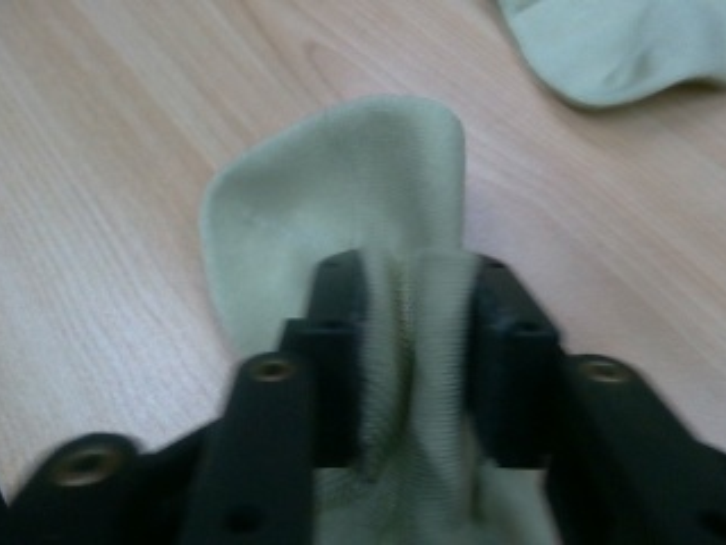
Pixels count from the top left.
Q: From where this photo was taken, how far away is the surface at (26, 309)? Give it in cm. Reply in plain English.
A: 11.9 centimetres.
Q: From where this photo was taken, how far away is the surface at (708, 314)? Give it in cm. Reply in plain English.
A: 11.4 centimetres.
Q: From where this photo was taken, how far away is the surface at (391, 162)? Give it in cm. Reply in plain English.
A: 10.1 centimetres.
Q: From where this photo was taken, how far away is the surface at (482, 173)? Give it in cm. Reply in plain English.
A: 13.0 centimetres.
